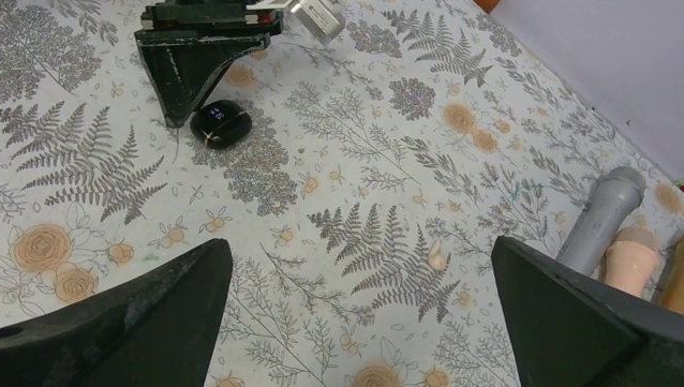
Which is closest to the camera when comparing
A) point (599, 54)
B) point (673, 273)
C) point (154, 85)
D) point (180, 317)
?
point (180, 317)

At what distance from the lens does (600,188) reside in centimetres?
51.0

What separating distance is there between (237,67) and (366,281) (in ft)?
0.85

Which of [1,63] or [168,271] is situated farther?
[1,63]

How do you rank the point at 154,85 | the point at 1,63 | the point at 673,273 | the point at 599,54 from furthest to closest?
the point at 599,54
the point at 673,273
the point at 1,63
the point at 154,85

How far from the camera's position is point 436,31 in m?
0.59

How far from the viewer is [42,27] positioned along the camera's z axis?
45.8 cm

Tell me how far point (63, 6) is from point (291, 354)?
0.41 metres

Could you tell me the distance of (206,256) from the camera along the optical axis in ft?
0.42

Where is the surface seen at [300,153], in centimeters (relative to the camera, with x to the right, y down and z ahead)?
(-4.0, -3.9, 46.5)

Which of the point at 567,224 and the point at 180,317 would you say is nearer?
the point at 180,317

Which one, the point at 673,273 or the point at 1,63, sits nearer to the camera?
the point at 1,63

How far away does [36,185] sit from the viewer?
15.45 inches

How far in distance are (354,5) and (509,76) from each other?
218 millimetres

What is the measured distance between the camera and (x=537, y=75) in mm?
603

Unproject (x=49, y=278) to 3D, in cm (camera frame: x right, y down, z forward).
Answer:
(-22.4, 6.5, 36.5)

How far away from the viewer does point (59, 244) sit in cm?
37.7

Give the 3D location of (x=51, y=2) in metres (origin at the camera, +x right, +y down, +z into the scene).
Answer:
(-0.290, -0.191, 0.473)

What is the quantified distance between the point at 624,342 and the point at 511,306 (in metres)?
0.06

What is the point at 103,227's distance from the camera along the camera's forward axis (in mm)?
390

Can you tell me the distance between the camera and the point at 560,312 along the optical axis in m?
0.10

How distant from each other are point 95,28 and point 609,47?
0.59m

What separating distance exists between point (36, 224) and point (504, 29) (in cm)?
58.7
